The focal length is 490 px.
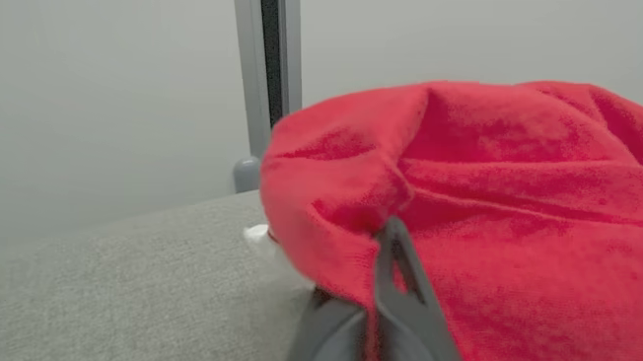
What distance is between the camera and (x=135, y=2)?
19.90 inches

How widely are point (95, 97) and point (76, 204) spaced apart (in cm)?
12.6

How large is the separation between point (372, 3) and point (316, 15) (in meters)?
0.074

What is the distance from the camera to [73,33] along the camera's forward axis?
496 millimetres

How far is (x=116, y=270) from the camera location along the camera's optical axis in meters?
0.266

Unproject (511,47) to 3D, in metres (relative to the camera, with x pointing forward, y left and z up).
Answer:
(0.708, -0.285, 0.200)

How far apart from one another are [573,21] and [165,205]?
2.160 ft

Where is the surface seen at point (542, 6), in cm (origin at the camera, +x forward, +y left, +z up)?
(69.4, -32.9, 26.0)

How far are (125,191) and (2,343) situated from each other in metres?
0.379

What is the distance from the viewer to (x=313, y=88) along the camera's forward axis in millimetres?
624

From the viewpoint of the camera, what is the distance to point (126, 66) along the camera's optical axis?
0.529 m

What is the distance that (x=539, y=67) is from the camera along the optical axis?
745mm

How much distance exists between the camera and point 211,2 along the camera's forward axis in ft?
1.740

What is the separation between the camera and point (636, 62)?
0.825 m

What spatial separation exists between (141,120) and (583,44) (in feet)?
2.218

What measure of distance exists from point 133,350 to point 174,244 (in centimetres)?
8.3

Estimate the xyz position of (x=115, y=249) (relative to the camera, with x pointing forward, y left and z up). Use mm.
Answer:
(289, 116, -40)

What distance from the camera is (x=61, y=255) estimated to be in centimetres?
28.7
